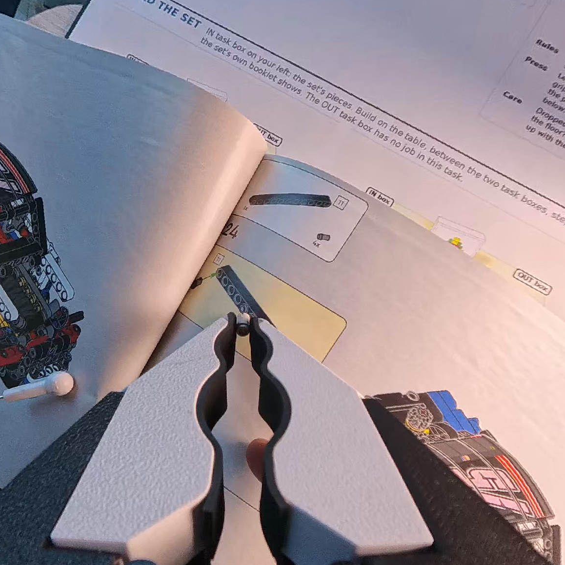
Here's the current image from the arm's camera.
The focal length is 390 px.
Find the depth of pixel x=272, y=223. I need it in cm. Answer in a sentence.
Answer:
Pixel x=272, y=223 appears at a camera distance of 17.0 cm.
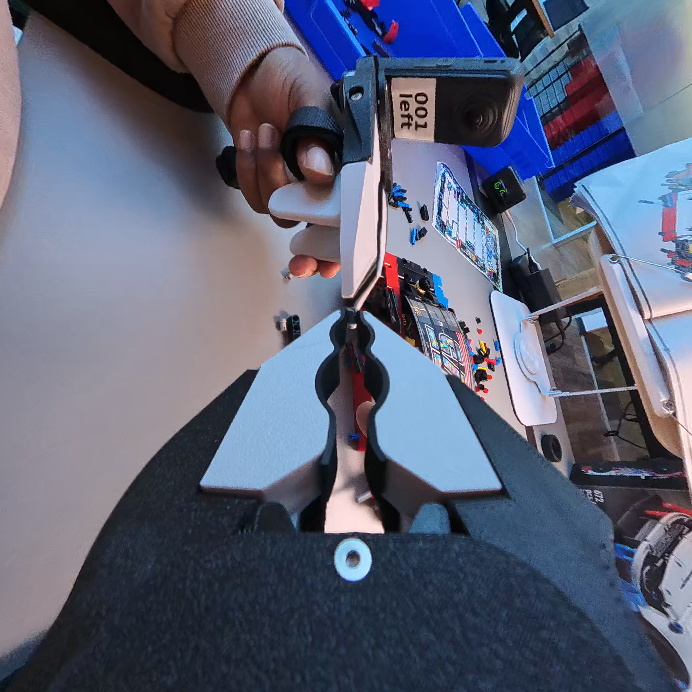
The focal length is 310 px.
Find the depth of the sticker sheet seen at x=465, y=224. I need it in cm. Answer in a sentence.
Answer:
The sticker sheet seen at x=465, y=224 appears at a camera distance of 52.6 cm.
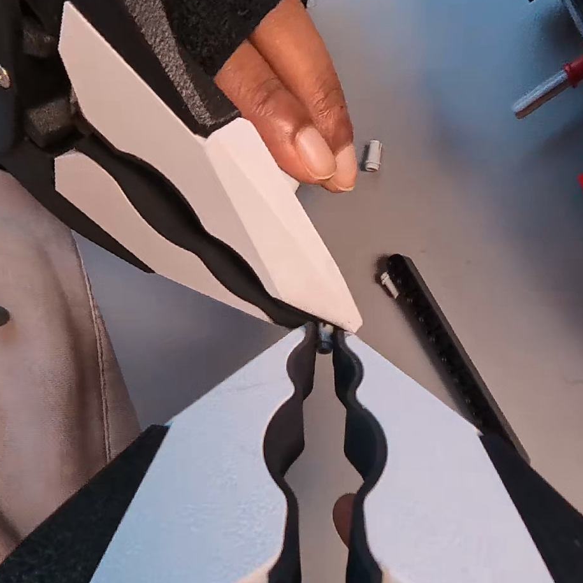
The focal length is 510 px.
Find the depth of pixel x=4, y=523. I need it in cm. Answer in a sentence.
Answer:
Pixel x=4, y=523 appears at a camera distance of 24.3 cm.
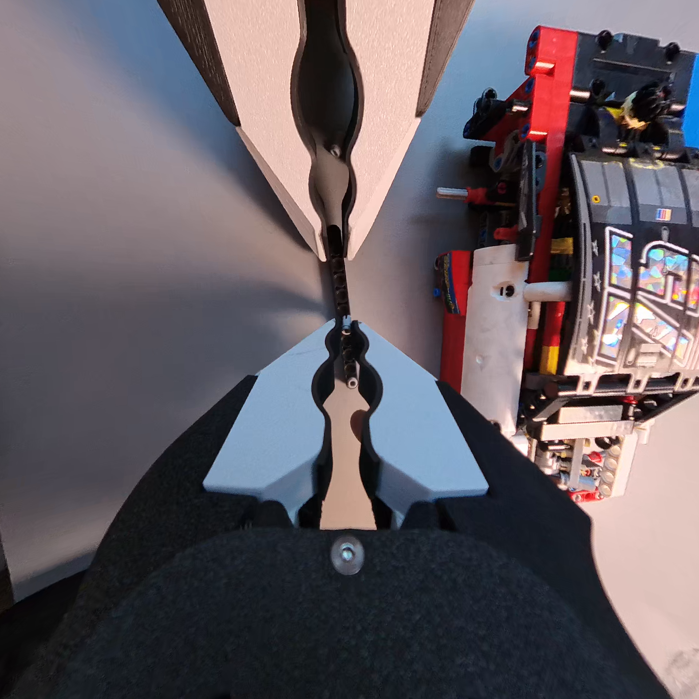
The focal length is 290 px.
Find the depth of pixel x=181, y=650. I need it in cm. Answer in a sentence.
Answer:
Pixel x=181, y=650 appears at a camera distance of 4.0 cm.
